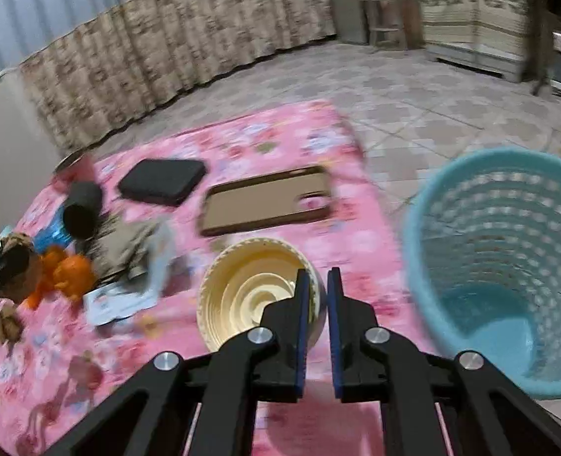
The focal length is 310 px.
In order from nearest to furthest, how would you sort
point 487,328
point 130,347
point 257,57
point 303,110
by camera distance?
point 130,347 < point 487,328 < point 303,110 < point 257,57

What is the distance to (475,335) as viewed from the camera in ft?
1.114

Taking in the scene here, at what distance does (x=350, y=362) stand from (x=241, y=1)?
2.807m

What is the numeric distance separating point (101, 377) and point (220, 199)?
232 millimetres

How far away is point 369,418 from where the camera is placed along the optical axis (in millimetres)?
155

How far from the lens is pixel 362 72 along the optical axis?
1.801 metres

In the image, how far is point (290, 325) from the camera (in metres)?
0.088

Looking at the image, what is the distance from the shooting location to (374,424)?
0.498ft

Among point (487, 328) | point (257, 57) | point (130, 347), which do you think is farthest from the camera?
point (257, 57)

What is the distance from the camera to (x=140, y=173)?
420 millimetres

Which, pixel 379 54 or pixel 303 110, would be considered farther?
pixel 379 54

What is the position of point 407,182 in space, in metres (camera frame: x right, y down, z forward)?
(0.433, -0.151, 0.973)

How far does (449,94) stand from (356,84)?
58.0 centimetres

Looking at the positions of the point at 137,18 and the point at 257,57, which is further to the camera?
the point at 257,57

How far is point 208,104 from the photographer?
6.641 ft

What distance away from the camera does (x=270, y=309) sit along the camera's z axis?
0.099 metres

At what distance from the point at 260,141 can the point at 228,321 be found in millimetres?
319

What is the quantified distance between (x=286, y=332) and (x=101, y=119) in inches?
100.75

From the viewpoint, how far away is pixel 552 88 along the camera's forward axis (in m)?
1.160

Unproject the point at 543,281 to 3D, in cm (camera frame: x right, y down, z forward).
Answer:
(32.9, 8.0, 27.6)

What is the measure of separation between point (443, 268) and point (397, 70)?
184.5cm

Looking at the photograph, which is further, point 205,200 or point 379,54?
point 379,54

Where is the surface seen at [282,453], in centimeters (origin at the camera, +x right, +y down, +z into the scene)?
(-0.4, 14.2, 15.3)
